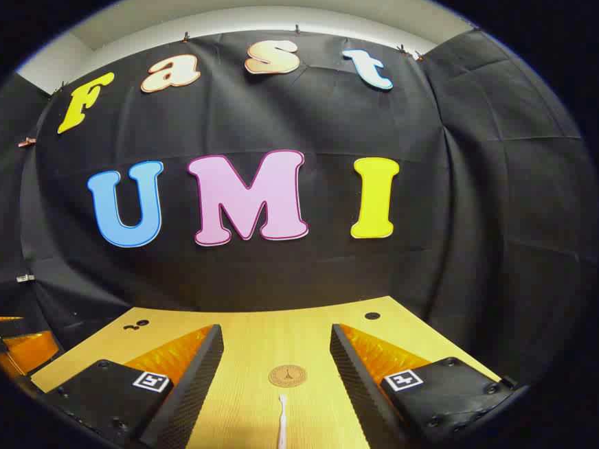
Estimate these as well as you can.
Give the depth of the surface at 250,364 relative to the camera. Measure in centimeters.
roughly 42.4 cm
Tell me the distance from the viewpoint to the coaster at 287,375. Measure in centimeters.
roughly 38.8 cm
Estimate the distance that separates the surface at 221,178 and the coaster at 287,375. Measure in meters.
roughly 0.623 m
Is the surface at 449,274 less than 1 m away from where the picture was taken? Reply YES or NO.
YES
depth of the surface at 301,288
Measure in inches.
roughly 28.8 in
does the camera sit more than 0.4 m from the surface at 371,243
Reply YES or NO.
YES
